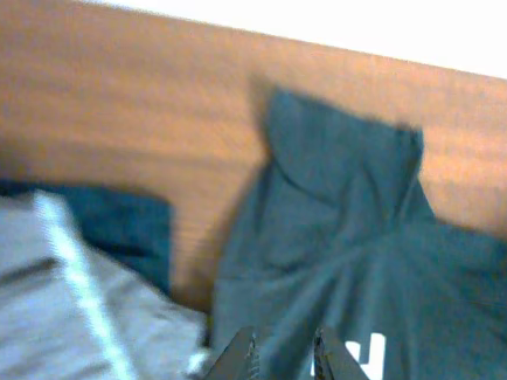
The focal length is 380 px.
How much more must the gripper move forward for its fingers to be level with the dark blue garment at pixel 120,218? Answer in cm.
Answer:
Roughly 23.4 cm.
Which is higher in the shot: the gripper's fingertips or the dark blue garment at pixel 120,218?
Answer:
In the shot, the dark blue garment at pixel 120,218 appears higher than the gripper's fingertips.
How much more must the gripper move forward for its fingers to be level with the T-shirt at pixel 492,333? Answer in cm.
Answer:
Roughly 26.3 cm.
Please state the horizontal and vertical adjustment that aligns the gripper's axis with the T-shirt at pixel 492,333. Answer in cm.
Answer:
The sideways and vertical offset from the gripper's axis to the T-shirt at pixel 492,333 is 23.8 cm to the right and 25.1 cm down.
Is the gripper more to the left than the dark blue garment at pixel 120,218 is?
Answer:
no
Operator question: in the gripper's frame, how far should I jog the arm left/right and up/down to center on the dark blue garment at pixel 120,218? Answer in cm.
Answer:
Move 15.2 cm to the left and 8.5 cm down.
